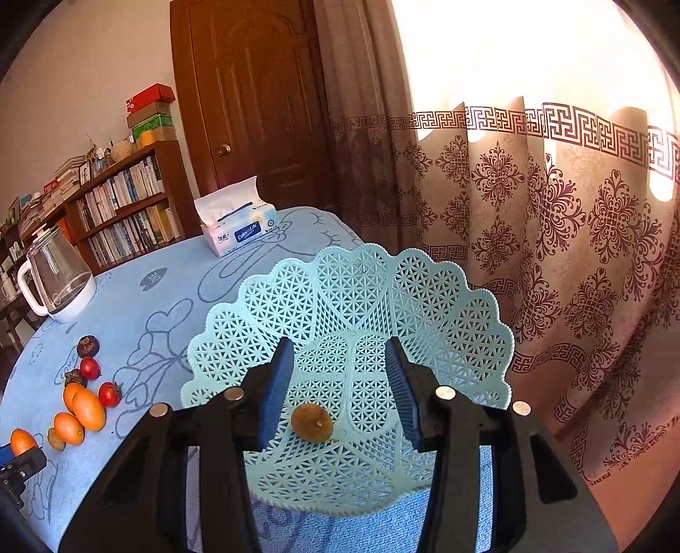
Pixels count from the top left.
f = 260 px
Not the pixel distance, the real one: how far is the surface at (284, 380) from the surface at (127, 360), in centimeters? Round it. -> 27
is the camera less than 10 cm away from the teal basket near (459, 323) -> No.
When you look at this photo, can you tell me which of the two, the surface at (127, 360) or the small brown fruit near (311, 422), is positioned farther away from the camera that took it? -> surface at (127, 360)
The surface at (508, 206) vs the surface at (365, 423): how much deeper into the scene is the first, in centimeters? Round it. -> 31
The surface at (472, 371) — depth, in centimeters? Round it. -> 15
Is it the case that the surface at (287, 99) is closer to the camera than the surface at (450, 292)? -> No.
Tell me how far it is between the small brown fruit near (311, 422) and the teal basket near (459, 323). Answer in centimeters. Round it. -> 13
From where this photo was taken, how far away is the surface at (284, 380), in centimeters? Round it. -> 10
